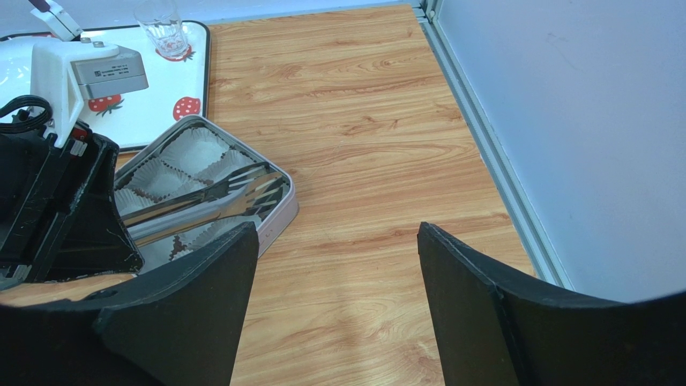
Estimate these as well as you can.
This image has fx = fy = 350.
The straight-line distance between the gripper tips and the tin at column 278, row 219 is 251 millimetres.
